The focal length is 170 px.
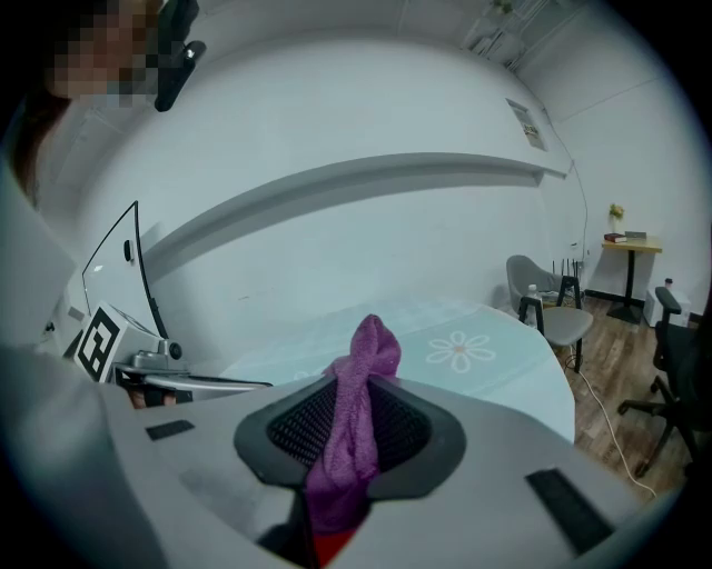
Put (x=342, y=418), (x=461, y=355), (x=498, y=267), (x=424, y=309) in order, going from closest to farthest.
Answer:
(x=342, y=418), (x=461, y=355), (x=424, y=309), (x=498, y=267)

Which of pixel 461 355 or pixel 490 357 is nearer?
pixel 490 357

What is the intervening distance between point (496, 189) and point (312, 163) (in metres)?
1.303

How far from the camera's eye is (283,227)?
821 mm

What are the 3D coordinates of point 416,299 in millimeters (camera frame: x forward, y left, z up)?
(733, -276, -47)

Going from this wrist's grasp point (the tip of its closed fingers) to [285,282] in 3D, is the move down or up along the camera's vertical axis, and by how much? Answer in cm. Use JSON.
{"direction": "up", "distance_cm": 8.7}

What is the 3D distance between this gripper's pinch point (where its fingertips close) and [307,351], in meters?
0.487

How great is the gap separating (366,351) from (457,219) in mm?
1149

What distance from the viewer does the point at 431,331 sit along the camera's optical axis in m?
0.446

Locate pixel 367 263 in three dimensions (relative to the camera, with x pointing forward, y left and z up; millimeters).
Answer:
(901, -66, 137)

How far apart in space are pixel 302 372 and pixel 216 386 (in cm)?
36.4

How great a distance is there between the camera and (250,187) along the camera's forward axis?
0.642 metres

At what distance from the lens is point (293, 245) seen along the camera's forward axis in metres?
0.841

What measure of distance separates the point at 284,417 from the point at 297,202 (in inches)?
37.70

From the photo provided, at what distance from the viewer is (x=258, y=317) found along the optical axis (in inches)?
34.33

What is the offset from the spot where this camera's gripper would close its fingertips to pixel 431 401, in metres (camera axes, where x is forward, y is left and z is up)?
(-0.043, -0.041, 0.003)

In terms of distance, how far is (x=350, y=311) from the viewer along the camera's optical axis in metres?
0.844

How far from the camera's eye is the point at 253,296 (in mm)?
852

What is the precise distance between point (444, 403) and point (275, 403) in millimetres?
73

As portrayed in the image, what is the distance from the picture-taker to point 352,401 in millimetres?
94

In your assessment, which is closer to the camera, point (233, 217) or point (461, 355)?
point (461, 355)

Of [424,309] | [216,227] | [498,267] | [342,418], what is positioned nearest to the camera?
[342,418]

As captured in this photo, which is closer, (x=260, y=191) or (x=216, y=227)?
(x=260, y=191)

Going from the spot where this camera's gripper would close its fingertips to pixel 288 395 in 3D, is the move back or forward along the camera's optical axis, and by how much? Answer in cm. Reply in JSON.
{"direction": "back", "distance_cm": 3.5}

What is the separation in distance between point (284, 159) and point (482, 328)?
1014 mm

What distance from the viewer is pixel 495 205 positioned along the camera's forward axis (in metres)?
0.944

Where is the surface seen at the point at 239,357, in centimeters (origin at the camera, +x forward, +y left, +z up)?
(88.9, 72.7, -42.8)
